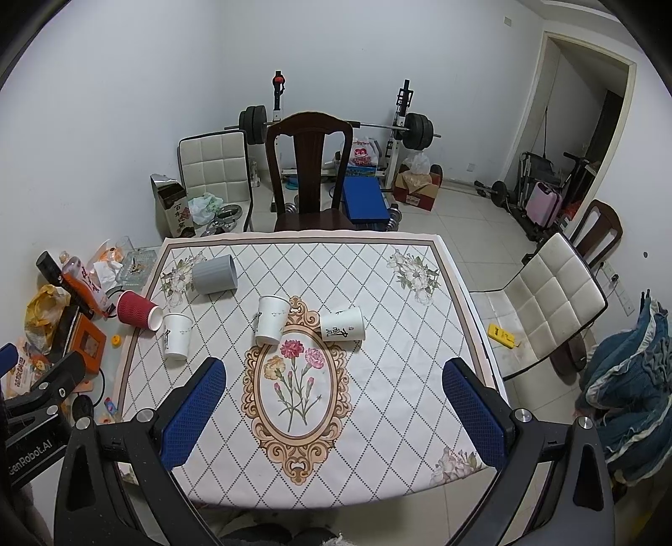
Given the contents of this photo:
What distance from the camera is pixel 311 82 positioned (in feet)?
4.77

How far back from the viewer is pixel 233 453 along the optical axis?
35.8 cm

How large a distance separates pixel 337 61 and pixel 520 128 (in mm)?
1880

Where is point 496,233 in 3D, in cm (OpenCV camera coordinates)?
(144.7, -41.2, 194.7)

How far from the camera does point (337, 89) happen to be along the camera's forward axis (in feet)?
5.00

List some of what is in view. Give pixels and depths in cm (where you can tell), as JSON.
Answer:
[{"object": "dark wooden chair", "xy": [309, 168]}, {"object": "grey cup", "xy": [215, 274], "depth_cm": 51.2}, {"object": "red ribbed cup", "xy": [139, 310]}, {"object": "white cup", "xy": [342, 324], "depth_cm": 49.6}]

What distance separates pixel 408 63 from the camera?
1335mm

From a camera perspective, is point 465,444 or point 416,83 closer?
point 465,444

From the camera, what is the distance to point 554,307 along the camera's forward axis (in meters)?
0.73

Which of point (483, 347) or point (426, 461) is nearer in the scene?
point (426, 461)

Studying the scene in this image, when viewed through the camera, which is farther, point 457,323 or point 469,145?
point 469,145

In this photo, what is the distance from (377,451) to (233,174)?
1.19 m

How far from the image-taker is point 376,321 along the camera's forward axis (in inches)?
21.54

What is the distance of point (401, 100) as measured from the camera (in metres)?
1.56

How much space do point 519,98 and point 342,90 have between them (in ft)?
5.50

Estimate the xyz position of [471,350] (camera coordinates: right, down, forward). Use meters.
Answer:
(0.334, 0.170, 0.549)

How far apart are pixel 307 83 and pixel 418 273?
167.1cm

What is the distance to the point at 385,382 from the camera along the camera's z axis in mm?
477
